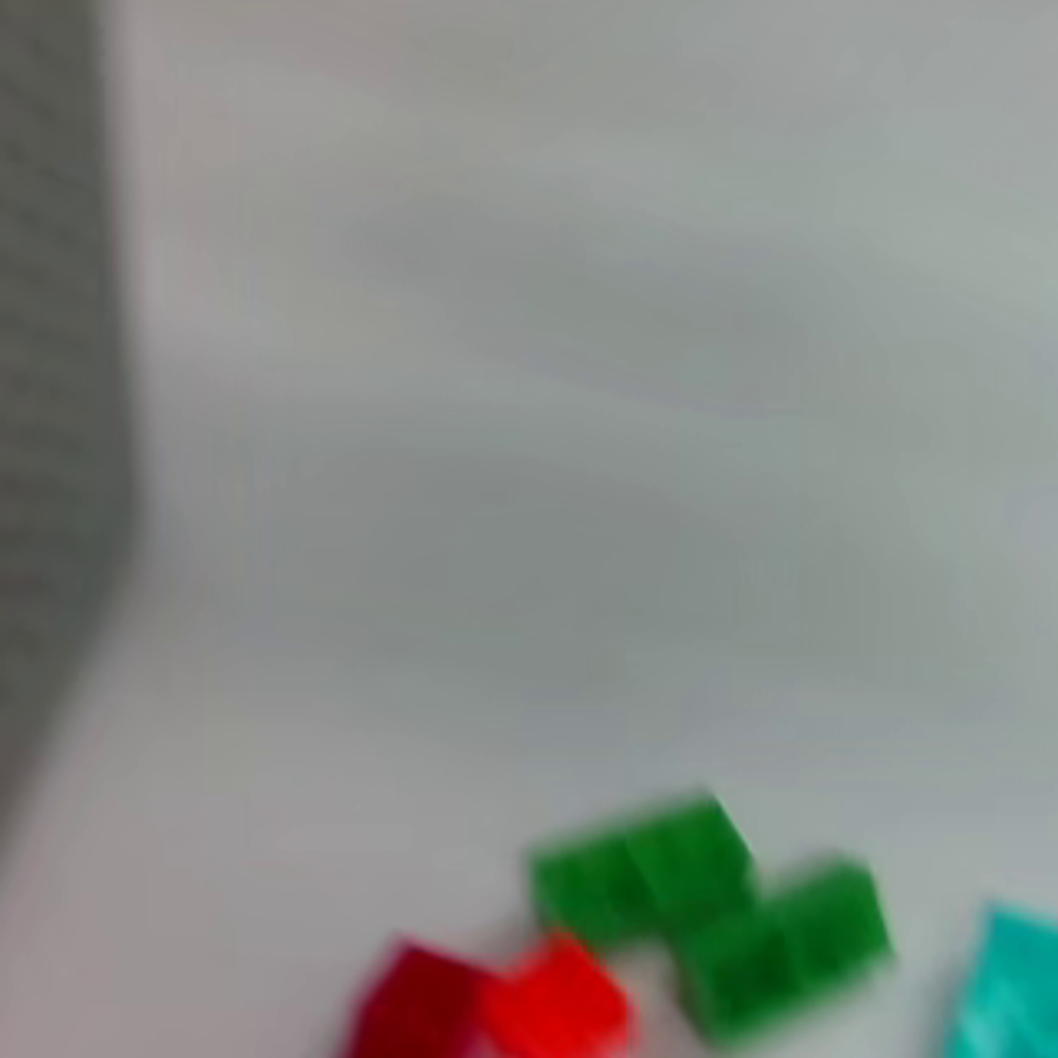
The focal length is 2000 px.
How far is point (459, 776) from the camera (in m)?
0.326
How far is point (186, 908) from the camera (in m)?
0.303
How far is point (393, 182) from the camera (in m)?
0.448
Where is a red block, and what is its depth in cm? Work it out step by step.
Position in the image: (558, 1016)
Edges: (510, 1057), (604, 975)
Apparent size = sqrt((604 - 510)**2 + (1057 - 975)**2) = 125 px
Physical size ~ 1.7 cm
Depth = focal length * physical size / apparent size = 2000 * 1.7 / 125 = 27.2 cm
